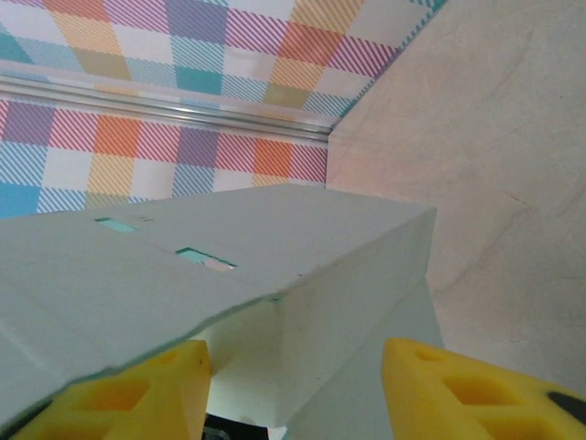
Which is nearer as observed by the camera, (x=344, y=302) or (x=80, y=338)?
(x=80, y=338)

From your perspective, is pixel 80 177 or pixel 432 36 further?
pixel 80 177

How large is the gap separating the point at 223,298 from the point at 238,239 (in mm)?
43

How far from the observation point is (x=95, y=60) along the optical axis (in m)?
0.66

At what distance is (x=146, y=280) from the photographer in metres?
0.09

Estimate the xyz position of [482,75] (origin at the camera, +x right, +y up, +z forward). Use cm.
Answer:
(18.9, 14.2, 34.8)

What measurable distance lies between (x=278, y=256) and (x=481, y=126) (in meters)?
0.32

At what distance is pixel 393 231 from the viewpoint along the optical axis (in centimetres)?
15.0

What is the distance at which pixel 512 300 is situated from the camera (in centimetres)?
28.8

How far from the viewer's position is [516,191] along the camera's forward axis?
295 mm

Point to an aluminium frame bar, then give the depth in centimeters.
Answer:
[166, 110], 80.0 centimeters

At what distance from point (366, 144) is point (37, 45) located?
602mm

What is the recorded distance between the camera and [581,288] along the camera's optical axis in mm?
236

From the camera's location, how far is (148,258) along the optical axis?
9.8cm

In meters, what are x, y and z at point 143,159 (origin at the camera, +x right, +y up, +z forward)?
(-0.321, 0.135, 0.791)

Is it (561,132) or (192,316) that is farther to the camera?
(561,132)

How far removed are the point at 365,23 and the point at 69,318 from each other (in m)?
0.56

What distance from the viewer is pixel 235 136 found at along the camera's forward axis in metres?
0.85
